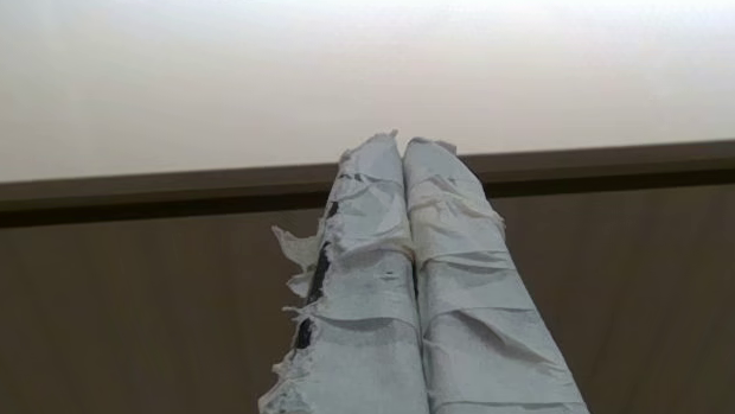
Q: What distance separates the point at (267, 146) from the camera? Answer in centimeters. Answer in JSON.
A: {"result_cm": 49.6}
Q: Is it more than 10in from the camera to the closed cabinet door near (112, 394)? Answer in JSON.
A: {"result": true}
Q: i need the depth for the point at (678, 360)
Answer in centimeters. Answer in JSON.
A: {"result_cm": 66.9}
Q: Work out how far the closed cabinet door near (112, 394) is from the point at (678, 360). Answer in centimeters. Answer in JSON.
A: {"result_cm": 47.8}
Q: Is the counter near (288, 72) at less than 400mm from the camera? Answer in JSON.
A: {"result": false}
